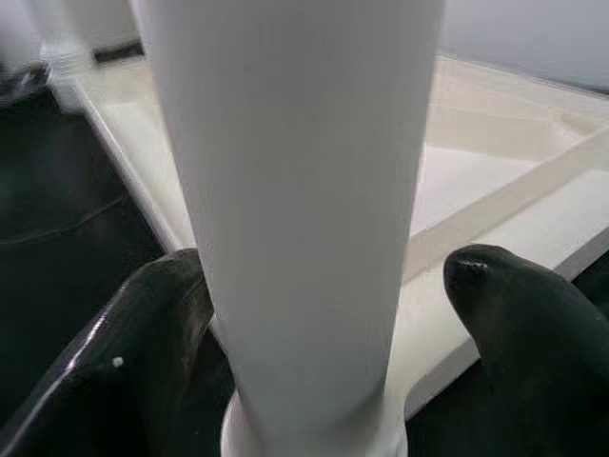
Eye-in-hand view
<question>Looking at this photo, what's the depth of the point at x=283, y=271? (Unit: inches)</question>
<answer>2.5 inches</answer>
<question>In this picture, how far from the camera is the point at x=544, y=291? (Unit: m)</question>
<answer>0.070 metres</answer>
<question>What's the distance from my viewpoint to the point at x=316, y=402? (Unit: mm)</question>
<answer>79 millimetres</answer>
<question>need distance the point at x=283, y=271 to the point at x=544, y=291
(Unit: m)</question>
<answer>0.048 metres</answer>
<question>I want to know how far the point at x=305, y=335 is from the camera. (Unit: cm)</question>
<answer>6.9 centimetres</answer>
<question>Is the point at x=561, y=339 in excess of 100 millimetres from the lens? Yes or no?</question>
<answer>no</answer>
